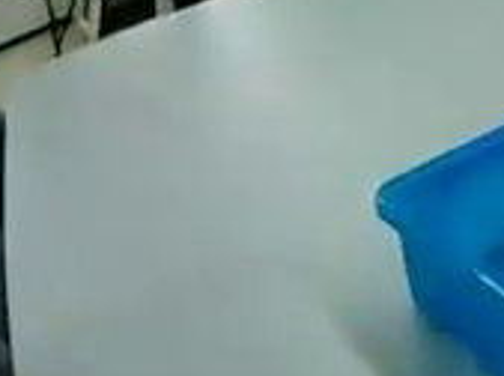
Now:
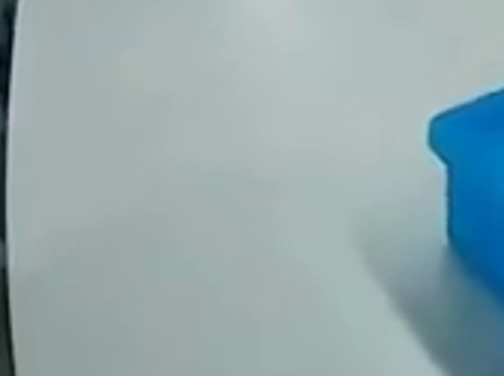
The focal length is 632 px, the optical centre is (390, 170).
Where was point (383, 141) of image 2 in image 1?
[345, 219]
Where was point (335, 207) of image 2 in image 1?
[308, 284]
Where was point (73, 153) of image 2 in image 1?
[66, 260]
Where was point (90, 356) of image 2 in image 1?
out of view
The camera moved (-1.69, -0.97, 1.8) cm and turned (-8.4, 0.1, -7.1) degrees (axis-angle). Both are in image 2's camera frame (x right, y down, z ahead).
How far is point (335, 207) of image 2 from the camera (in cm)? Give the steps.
Match in image 1: (308, 284)
Lens distortion: small
Without the rotation = (308, 284) rotated by (8.4, -0.1, 7.1) degrees = (300, 180)
Parallax in x = 300 - 335 = -35 px
Pixels from centre = 300 - 390 = -90 px
Depth = (focal length × move right - pixels from centre × move ahead) / parallax = (632 × (-1.69) - (-90) × 1.8) / (-35) = (-1068.08 - (-162)) / (-35) = -906.08 / (-35) = 25.9 cm
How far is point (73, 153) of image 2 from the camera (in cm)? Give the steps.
Match in image 1: (66, 260)
Lens distortion: too large to triangulate
Depth ≈ 28.6 cm
